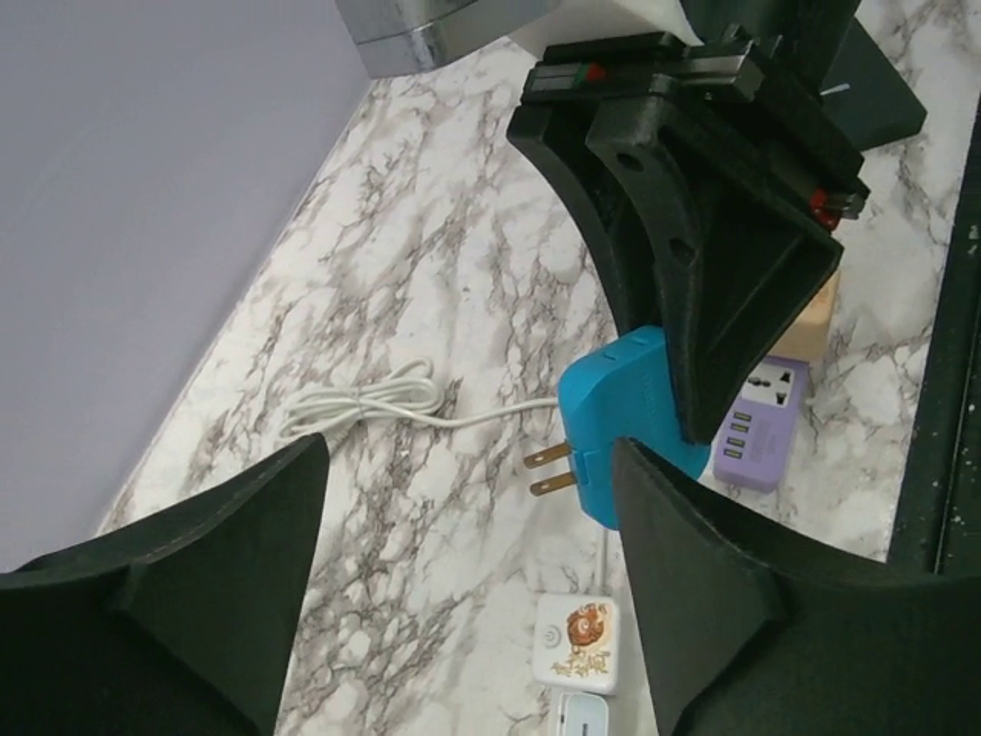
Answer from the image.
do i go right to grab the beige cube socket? yes
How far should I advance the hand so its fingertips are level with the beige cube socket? 22.0 cm
